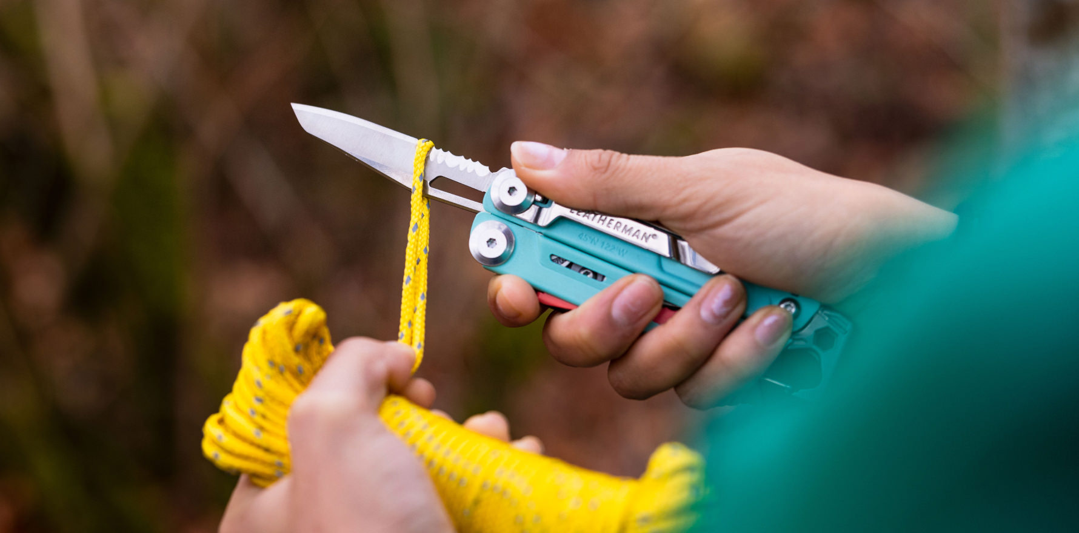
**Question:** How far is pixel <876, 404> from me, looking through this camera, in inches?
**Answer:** 5.0 inches.

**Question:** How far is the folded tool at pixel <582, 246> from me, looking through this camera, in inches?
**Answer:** 8.5 inches.

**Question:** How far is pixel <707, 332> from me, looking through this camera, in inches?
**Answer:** 8.6 inches.

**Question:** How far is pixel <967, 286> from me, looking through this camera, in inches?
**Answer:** 5.0 inches.

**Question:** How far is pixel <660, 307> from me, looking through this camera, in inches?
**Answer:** 8.7 inches.

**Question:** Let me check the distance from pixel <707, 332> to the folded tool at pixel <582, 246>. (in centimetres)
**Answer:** 4.6 centimetres.

